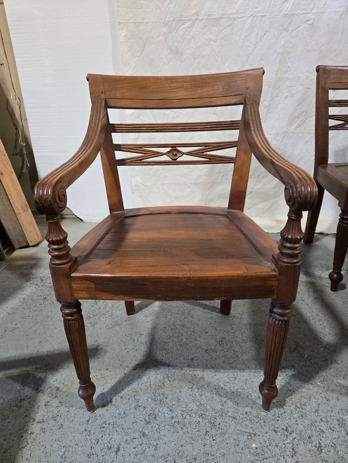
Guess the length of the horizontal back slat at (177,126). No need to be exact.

37 cm

